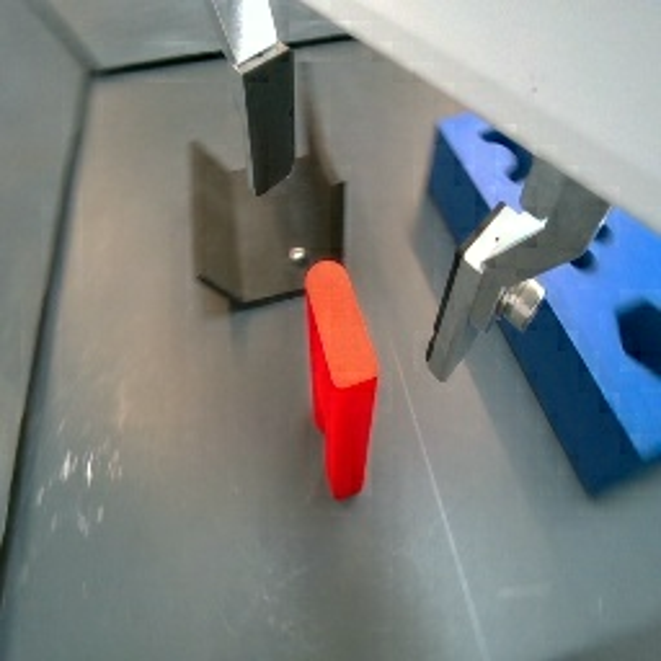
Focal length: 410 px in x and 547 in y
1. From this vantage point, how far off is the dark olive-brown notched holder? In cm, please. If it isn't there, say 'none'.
33.5
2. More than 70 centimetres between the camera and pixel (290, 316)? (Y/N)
N
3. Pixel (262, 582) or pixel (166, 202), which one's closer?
pixel (262, 582)
